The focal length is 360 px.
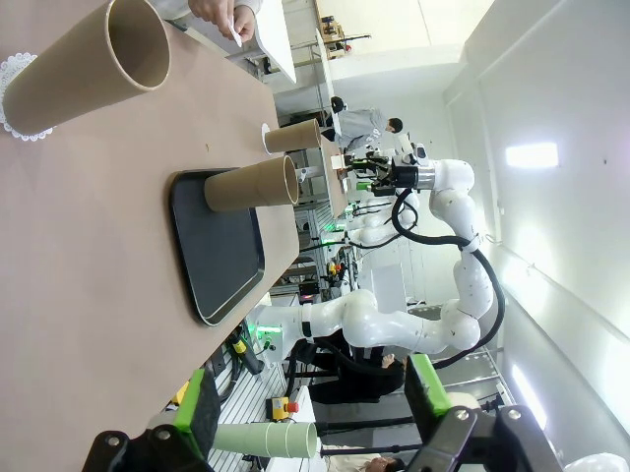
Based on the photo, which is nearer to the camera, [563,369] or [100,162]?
[100,162]

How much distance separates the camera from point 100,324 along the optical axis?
0.342 meters

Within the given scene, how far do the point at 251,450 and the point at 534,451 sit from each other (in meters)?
0.777

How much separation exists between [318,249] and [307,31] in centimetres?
282.0

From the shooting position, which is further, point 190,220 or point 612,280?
point 612,280

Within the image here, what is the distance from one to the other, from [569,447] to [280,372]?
9.728 feet

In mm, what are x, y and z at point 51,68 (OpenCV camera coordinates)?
(-201, -132, 196)

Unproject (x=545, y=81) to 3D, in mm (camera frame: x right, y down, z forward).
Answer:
(1940, -1339, 2337)

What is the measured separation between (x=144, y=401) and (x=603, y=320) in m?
2.817

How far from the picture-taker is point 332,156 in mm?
2636

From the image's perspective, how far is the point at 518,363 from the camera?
138.93 inches

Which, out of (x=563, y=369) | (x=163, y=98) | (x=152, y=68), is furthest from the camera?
(x=563, y=369)

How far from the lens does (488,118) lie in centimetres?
368.1

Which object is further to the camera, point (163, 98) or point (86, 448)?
point (163, 98)

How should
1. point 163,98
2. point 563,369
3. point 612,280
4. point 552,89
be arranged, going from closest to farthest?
1. point 163,98
2. point 612,280
3. point 552,89
4. point 563,369

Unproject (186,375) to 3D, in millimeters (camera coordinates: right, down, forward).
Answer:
(-192, 202, 487)

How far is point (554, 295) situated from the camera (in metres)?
2.682

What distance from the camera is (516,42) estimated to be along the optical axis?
8.391 feet

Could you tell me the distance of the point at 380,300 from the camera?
264.6cm

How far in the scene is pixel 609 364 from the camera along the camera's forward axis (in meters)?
1.810

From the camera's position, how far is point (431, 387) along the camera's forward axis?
0.105m

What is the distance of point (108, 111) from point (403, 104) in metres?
5.253

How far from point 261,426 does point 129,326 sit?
0.467 metres
